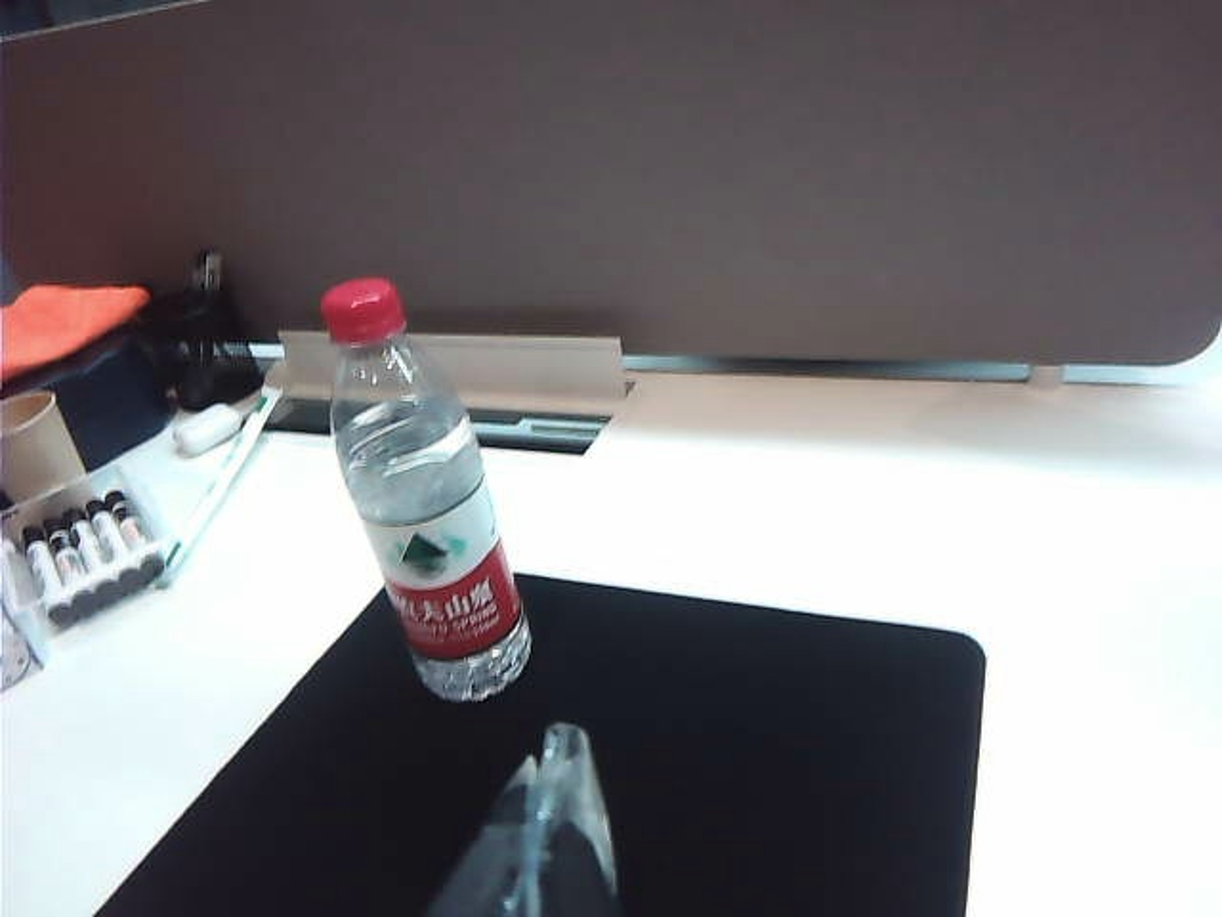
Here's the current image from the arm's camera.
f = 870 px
With the gripper opened to 3 inches, will the bottle fit between the fingers? (yes/no)
Yes.
